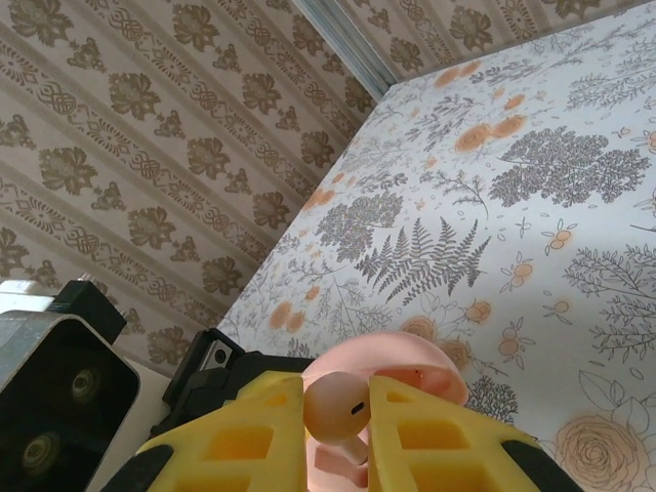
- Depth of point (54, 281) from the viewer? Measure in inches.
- 22.3 inches
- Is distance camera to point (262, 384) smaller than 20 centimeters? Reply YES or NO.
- YES
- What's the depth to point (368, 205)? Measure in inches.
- 20.1 inches
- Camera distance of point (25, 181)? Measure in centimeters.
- 53.3 centimeters
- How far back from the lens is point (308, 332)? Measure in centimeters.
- 43.7 centimeters
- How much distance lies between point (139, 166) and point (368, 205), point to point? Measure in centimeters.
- 35.3 centimeters
